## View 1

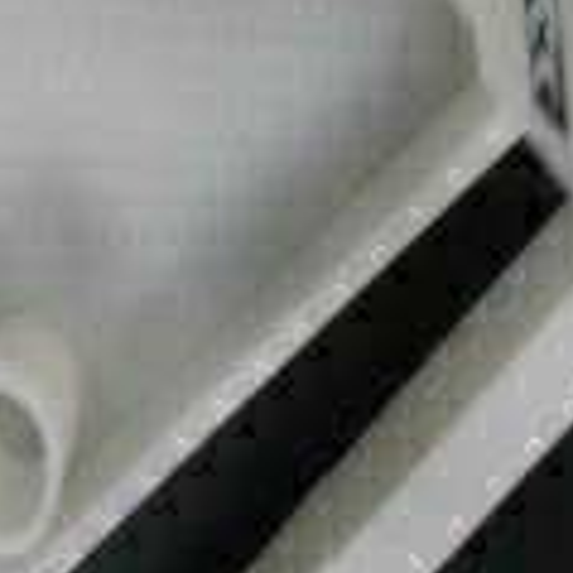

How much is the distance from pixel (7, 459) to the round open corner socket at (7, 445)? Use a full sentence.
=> The Euclidean distance from pixel (7, 459) to the round open corner socket at (7, 445) measures 3 millimetres.
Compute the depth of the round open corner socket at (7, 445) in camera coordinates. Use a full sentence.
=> Along the camera's viewing axis, the round open corner socket at (7, 445) is 240 millimetres out.
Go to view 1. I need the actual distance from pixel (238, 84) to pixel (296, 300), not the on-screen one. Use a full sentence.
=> Measured in 3D, the distance from pixel (238, 84) to pixel (296, 300) is 41 millimetres.
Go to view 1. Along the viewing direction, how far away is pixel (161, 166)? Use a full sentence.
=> The range from the camera to pixel (161, 166) is 232 millimetres.
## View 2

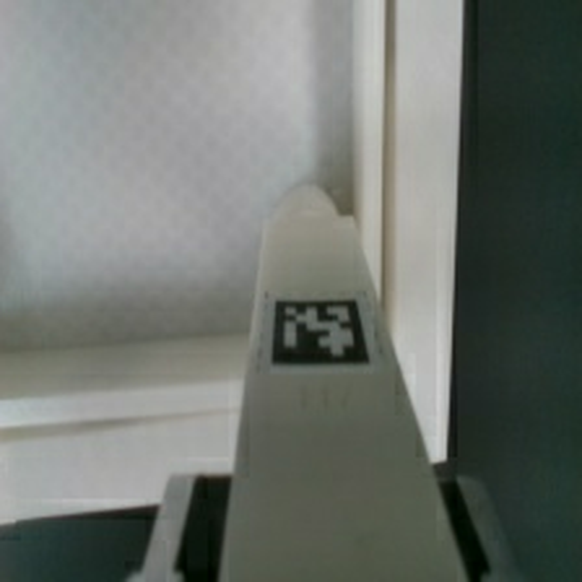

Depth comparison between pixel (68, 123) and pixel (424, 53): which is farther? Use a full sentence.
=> Checking pixel (68, 123) against pixel (424, 53), the farther from the camera turns out to be pixel (68, 123).
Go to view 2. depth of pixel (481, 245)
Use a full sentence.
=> The distance from the camera to pixel (481, 245) is 174 millimetres.
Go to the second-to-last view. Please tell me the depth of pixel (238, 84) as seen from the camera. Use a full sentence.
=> As far as I can tell, pixel (238, 84) is 229 millimetres from the camera.
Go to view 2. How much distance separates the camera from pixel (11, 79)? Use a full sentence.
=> The distance from the camera to pixel (11, 79) is 158 millimetres.
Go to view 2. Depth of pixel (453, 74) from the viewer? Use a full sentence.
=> Measured from the camera, pixel (453, 74) is 132 millimetres away.
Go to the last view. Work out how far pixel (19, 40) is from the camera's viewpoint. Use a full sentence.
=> Pixel (19, 40) lies at roughly 155 millimetres from the camera.
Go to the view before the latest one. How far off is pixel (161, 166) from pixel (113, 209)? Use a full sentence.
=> Measured point to point, pixel (113, 209) and pixel (161, 166) are 17 millimetres apart.
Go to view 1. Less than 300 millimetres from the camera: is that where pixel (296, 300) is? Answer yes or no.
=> yes
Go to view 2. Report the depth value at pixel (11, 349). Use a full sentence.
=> The camera's distance to pixel (11, 349) comes out to 181 millimetres.
